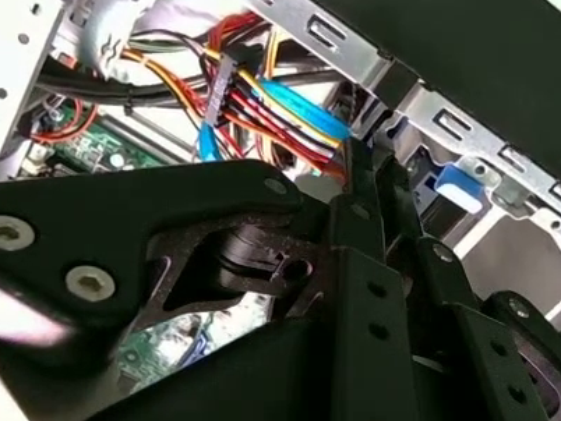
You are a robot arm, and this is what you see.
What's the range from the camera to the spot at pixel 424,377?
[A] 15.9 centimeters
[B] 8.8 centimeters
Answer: B
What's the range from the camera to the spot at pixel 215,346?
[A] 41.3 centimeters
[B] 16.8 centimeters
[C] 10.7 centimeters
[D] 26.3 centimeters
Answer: A
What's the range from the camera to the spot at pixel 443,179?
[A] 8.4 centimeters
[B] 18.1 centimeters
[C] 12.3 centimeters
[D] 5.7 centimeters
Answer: B
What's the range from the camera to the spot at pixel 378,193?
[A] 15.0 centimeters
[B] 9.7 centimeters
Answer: A
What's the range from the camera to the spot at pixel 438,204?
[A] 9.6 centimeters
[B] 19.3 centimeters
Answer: B
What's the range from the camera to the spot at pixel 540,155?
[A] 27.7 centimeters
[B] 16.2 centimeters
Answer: B
